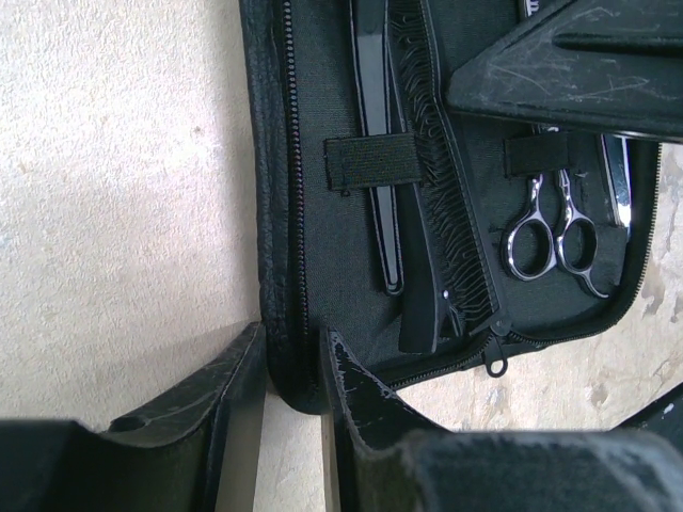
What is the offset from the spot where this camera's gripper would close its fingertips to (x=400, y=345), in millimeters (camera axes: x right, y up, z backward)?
(37, -6, -17)

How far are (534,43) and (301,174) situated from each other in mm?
82

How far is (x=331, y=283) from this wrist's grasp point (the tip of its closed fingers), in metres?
0.021

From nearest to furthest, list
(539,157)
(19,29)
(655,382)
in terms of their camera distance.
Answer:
1. (19,29)
2. (539,157)
3. (655,382)

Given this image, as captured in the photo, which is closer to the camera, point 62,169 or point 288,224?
point 62,169

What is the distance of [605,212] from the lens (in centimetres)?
20.8

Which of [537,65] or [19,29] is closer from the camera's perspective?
[19,29]

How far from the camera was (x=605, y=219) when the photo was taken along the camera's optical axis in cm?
20.9

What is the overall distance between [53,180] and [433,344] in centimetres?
12.8

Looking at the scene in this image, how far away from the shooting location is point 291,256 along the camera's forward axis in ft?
0.468

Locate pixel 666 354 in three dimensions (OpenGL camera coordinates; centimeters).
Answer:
(18.7, -5.7, -27.1)

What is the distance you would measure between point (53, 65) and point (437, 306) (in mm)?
136

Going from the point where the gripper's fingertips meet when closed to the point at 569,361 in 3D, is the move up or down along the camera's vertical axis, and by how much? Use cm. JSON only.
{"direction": "down", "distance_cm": 2.6}

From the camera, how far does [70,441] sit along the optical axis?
0.104ft

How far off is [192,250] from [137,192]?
0.91 inches

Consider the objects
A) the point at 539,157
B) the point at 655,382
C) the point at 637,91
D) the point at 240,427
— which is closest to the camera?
the point at 240,427

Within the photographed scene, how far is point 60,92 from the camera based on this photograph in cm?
11.7

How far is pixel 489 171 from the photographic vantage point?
0.179m

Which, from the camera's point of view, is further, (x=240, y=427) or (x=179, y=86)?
(x=179, y=86)

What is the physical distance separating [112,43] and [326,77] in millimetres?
62

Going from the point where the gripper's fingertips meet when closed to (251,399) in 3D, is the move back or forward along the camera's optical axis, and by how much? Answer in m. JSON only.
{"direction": "back", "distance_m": 0.052}

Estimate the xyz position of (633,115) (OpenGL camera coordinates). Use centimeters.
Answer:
(8.2, 4.0, -13.4)

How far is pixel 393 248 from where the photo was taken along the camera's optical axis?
0.516ft

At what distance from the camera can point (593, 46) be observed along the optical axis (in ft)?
0.449

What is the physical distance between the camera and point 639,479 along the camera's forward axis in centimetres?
3.3

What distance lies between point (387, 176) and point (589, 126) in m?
0.060

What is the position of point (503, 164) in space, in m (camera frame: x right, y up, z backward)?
(0.063, 0.035, -0.182)
